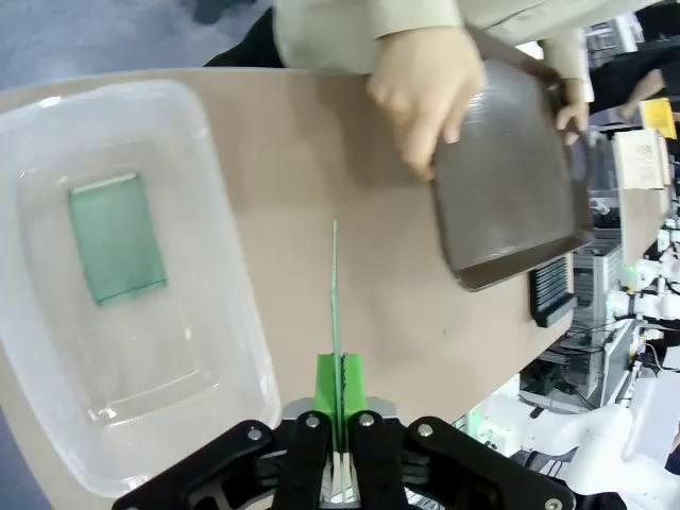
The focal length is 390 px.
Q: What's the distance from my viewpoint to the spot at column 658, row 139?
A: 1.182 metres
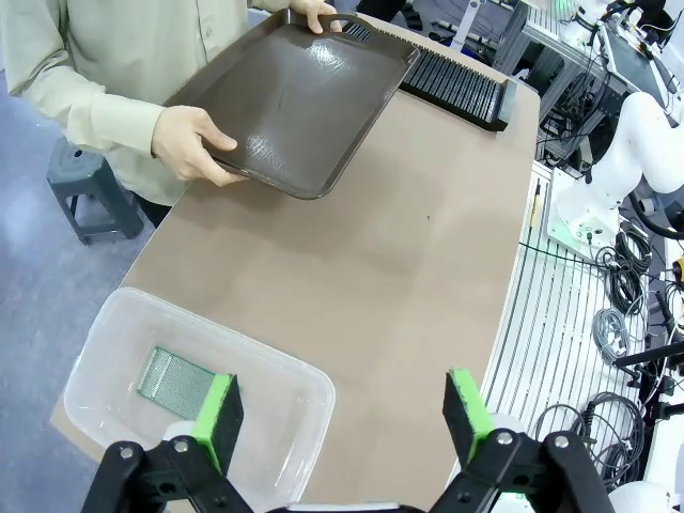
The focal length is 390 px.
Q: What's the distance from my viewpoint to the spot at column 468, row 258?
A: 0.662 metres
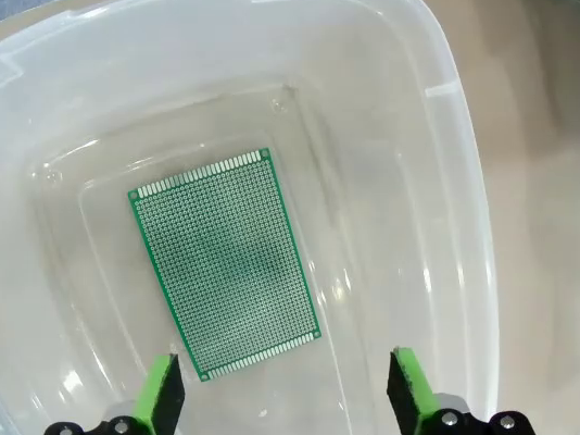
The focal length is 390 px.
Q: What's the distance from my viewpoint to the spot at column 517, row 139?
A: 0.269 metres
